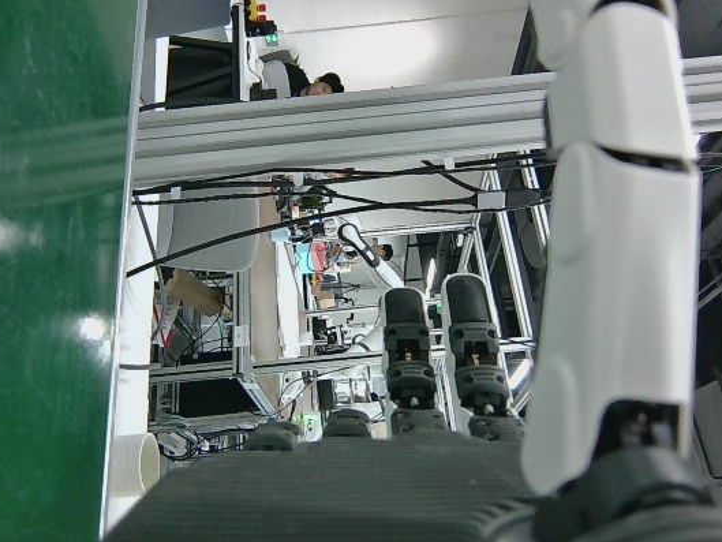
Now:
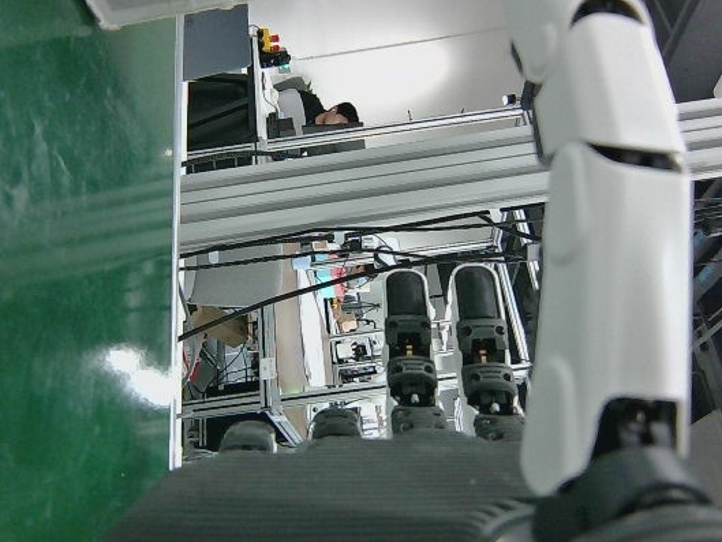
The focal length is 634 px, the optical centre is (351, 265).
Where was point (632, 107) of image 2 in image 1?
moved
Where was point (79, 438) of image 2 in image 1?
[24, 298]
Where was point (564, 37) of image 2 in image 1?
moved
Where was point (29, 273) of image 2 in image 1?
out of view
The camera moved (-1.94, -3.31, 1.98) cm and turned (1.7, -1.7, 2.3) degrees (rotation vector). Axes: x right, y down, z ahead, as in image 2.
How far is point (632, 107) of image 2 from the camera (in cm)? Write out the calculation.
Same point in image 1: it moved, so can't triangulate
Depth: about 8.7 cm
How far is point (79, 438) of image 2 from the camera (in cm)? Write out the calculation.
Same point in image 1: (24, 298)
Lens distortion: small
Without the rotation = (24, 298) rotated by (-1.7, 1.7, -2.3) degrees = (49, 329)
Shift in y = 329 - 438 = -109 px
Pixels from centre = 329 - 265 = 64 px
Depth = (focal length * move down - pixels from centre * move ahead) / shift = (634 * (-3.31) - 64 * 1.98) / (-109) = (-2098.54 - 126.72) / (-109) = -2225.26 / (-109) = 20.4 cm
